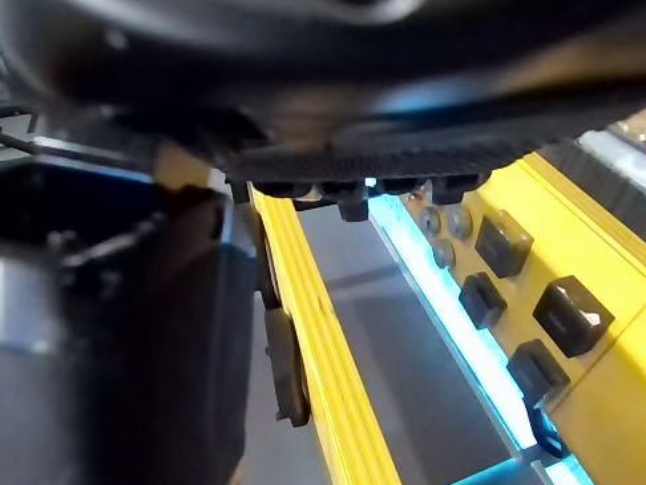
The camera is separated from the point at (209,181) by 7.1 cm.
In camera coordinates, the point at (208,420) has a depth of 6.5 cm.
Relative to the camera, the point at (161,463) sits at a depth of 5.6 cm.
